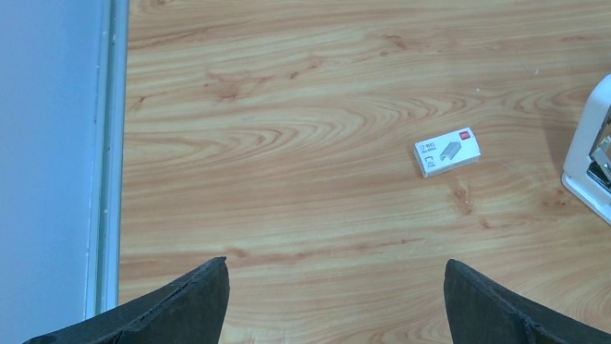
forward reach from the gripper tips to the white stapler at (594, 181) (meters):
0.16
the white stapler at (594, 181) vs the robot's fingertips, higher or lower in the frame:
higher
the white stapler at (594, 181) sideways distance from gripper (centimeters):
right 22
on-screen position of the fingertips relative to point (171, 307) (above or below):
above
